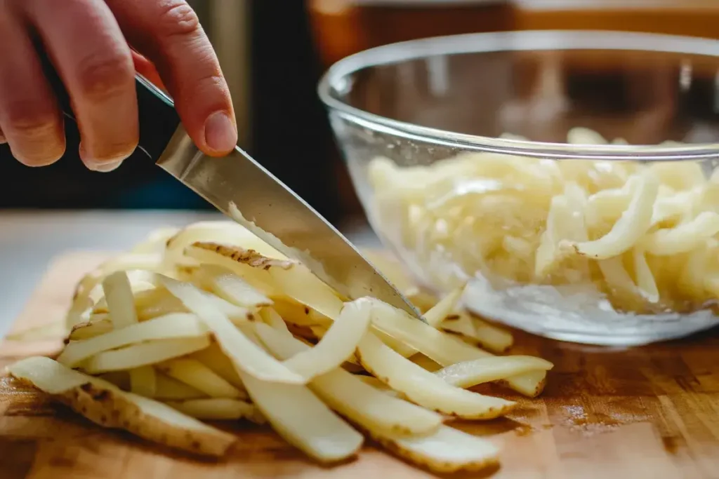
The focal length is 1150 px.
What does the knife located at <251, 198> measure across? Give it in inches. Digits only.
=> 1.0
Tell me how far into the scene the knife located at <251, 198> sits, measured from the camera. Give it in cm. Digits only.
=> 37.4
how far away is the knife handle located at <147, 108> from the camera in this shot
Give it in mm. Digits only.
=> 347
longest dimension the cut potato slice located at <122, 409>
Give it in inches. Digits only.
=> 2.7
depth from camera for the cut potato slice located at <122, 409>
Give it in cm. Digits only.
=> 33.8
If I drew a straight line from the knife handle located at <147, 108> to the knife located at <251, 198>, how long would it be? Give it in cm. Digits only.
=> 4.8
